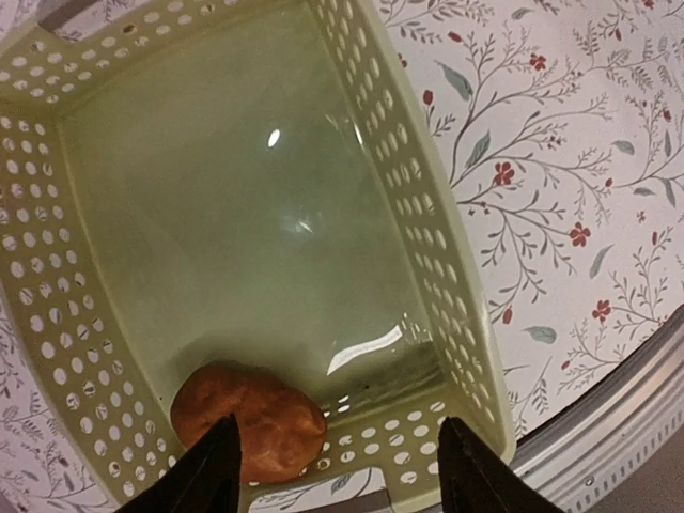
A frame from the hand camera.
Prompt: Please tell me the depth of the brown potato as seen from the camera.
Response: approximately 6.6 inches

